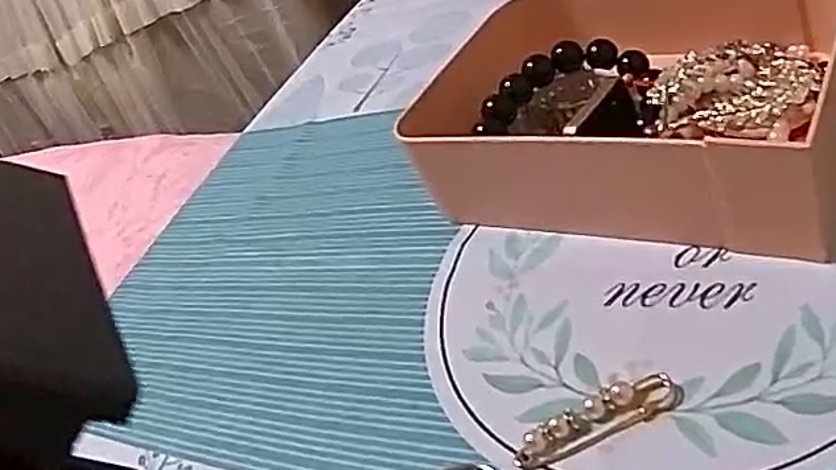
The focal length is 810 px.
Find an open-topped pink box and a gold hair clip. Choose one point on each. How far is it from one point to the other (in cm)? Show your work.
Open-topped pink box: at (771, 201), depth ≈ 24.6 cm
Gold hair clip: at (625, 403), depth ≈ 24.7 cm
Offset across the image ≈ 8.1 cm
Depth offset = 24.7 - 24.6 = 0.1 cm
Total distance = √(offset across the image² + depth offset²) = √(8.1² + 0.1²) = 8.1 cm
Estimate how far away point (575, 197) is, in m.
0.298
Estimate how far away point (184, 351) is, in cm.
37.1
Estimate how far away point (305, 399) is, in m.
0.311
